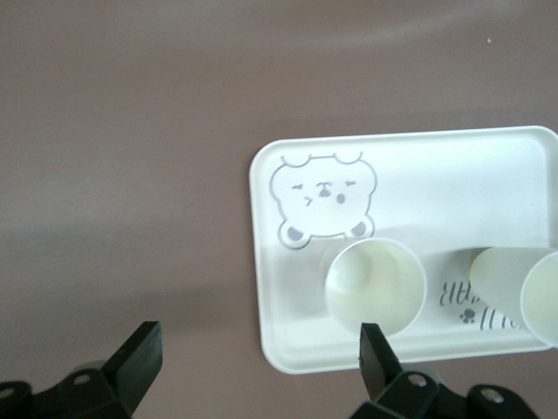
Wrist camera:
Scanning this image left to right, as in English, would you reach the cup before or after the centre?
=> after
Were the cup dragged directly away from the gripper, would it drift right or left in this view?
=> right
